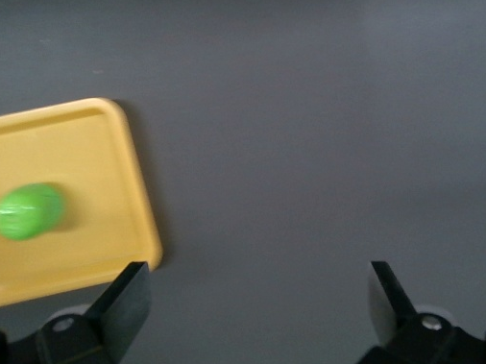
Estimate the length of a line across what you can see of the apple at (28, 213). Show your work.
Real span ≈ 7.1 cm
Edges: (18, 187), (37, 235)
Span in the image = √((37 - 18)² + (235 - 187)²) = 52 px
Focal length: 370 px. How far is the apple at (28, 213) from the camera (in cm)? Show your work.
Depth = focal length × real span / span in the image = 370 × 7.1 / 52 = 50.5 cm
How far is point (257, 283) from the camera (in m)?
0.583
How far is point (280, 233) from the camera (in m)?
0.575
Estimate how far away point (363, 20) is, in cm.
54.1
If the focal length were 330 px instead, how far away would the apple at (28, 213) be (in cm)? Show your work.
Depth = focal length × real span / span in the image = 330 × 7.1 / 52 = 45.1 cm
